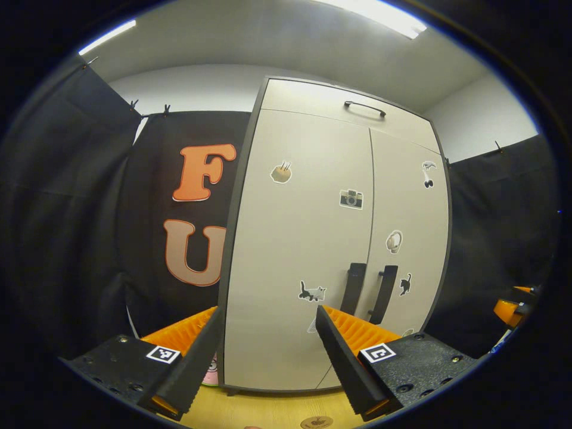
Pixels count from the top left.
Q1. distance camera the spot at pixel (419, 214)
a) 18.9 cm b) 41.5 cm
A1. b

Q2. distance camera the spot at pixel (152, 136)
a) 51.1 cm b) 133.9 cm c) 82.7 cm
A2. c

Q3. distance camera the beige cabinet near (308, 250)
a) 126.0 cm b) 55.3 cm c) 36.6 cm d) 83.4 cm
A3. c

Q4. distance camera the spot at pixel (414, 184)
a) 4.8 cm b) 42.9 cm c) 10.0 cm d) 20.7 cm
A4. b

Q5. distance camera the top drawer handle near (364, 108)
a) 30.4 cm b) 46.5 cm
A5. b

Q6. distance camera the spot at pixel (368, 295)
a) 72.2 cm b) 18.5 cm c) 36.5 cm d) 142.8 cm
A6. c

